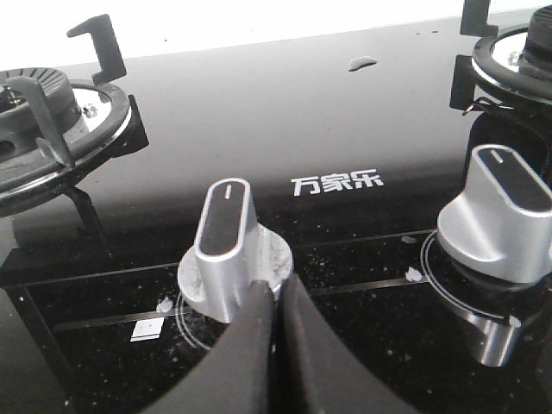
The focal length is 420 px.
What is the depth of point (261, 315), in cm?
8.9
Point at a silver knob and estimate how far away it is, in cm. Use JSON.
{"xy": [235, 252], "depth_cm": 12.7}
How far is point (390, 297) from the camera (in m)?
0.157
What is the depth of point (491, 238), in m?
0.143
